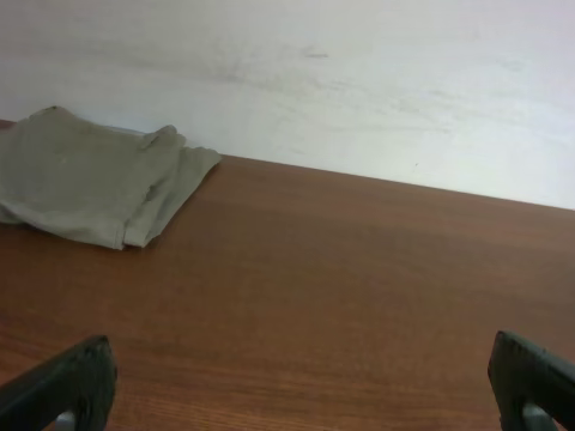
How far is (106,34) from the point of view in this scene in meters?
0.583

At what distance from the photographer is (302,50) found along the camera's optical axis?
1.826 ft

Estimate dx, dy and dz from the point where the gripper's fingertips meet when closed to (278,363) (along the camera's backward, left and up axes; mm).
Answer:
(-204, 10, -80)

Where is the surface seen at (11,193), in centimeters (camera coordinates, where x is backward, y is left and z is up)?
(-43.1, 29.8, 2.4)

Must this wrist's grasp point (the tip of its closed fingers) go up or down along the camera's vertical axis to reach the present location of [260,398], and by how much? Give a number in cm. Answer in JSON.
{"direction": "down", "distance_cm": 9.4}

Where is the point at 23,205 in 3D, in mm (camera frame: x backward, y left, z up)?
(-407, 269, 10)

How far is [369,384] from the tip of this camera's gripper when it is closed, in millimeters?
224

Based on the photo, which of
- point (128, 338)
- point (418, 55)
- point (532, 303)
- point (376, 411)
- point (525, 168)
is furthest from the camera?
point (525, 168)

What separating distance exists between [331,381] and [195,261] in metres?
0.182

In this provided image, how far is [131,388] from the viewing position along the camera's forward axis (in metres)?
0.270

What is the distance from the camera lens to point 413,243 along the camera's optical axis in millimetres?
469

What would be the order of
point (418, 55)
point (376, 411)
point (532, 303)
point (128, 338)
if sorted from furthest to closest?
point (418, 55) → point (532, 303) → point (128, 338) → point (376, 411)

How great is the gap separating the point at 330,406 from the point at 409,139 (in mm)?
440

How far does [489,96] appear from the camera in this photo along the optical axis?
1.803ft

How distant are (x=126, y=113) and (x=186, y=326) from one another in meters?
0.442

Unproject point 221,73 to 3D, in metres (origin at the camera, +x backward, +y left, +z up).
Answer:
(-0.587, 0.099, 0.212)

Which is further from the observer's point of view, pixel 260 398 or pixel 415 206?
pixel 415 206

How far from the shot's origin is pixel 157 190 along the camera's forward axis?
1.559 feet

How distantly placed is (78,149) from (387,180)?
45.9cm

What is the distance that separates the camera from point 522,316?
0.373 m

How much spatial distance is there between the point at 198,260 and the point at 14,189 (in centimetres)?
22.3

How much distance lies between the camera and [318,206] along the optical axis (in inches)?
20.68

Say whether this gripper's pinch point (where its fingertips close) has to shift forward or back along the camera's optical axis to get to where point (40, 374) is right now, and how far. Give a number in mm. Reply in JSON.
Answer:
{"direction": "back", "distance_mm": 21}

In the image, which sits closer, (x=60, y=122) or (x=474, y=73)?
(x=474, y=73)

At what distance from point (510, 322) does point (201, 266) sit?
308mm

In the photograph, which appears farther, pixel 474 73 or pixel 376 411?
pixel 474 73

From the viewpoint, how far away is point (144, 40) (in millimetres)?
579
